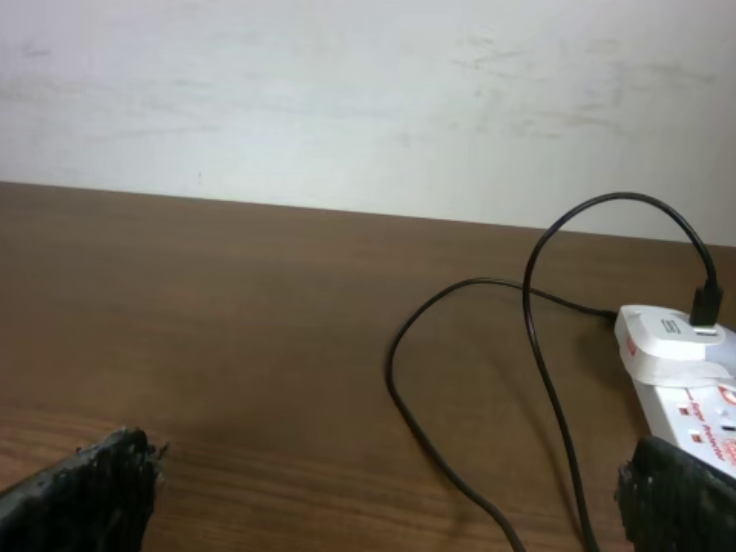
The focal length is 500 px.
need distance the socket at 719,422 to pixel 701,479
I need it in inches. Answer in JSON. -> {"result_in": 11.1}
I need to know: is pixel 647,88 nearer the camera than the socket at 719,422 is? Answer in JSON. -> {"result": false}
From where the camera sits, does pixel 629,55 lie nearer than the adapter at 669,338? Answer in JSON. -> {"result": false}
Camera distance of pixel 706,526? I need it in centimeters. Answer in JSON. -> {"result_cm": 7.0}
